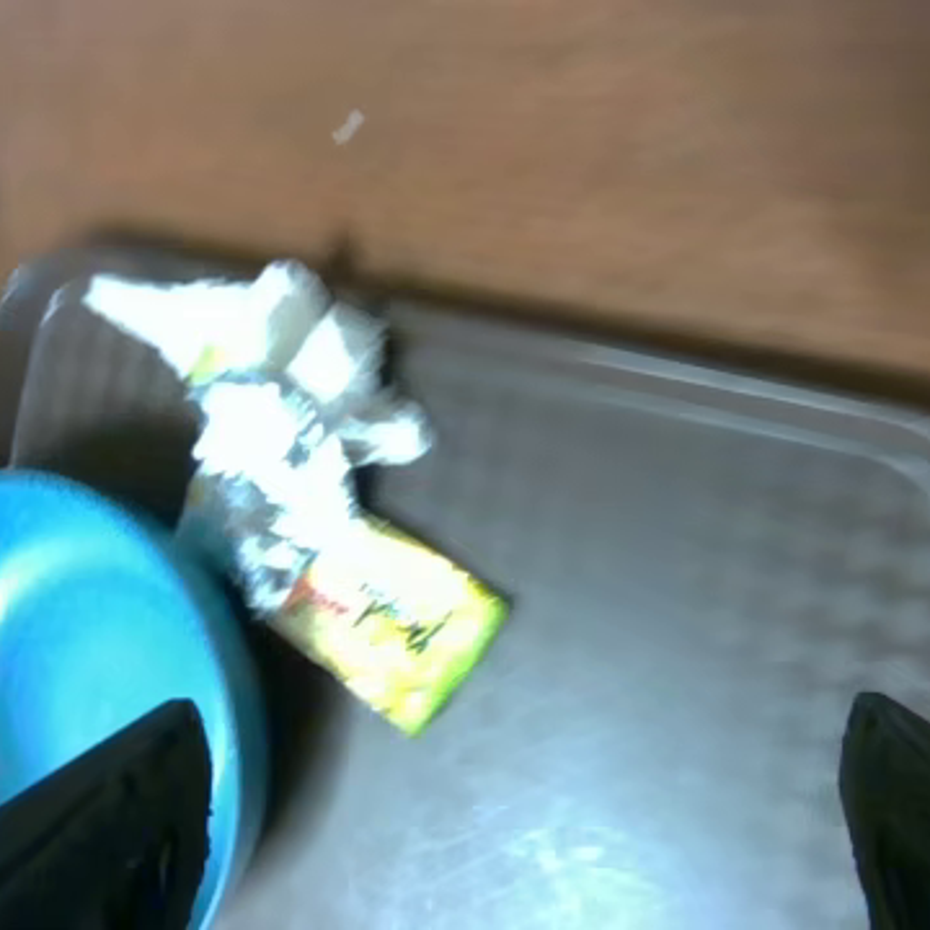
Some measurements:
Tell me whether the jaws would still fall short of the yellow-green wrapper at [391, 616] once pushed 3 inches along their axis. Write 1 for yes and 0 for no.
1
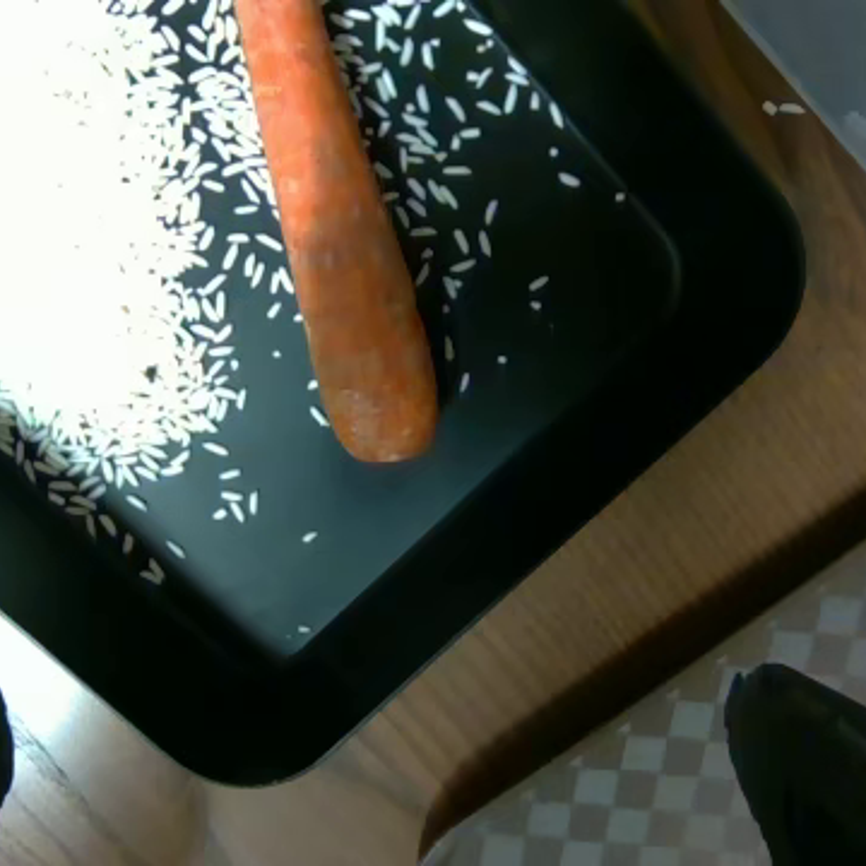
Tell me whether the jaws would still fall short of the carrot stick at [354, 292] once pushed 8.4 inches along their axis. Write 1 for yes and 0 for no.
0
